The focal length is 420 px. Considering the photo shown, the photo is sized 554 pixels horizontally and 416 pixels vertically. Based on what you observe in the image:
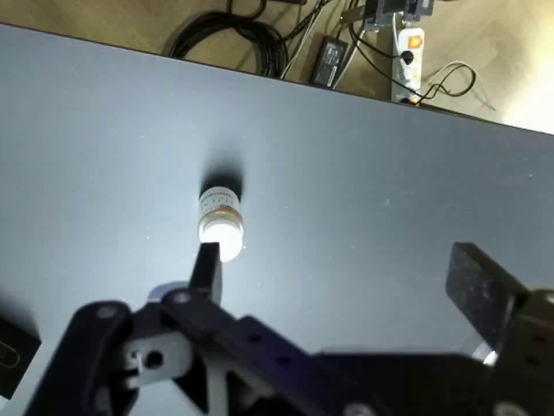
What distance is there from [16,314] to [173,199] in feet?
0.851

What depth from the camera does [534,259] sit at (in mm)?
636

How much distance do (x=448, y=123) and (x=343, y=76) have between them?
986mm

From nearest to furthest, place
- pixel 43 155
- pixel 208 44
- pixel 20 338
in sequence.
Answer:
pixel 43 155, pixel 20 338, pixel 208 44

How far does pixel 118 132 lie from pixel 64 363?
0.421 metres

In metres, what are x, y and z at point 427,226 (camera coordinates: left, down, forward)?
(-0.203, 0.025, 0.583)

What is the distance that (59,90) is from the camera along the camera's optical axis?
17.44 inches

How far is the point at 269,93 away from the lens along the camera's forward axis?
0.482 meters

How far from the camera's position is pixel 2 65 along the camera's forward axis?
1.397 ft

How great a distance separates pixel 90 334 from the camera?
97 millimetres

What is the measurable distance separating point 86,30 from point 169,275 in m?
1.071

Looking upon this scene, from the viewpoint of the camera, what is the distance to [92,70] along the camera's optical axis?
441 millimetres

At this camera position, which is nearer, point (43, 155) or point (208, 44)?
point (43, 155)

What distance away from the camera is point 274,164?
0.513 meters

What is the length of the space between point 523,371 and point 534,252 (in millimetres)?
637

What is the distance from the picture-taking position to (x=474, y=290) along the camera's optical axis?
14.6cm

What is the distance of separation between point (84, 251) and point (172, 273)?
0.366 feet

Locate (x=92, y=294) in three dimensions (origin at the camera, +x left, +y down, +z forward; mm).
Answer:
(239, 113, 539)

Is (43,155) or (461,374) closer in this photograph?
(461,374)

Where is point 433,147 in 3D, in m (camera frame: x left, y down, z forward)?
(-0.196, -0.076, 0.541)

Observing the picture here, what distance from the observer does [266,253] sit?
0.556 metres

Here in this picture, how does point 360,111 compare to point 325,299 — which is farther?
point 325,299

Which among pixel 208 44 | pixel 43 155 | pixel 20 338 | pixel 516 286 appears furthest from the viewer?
pixel 208 44
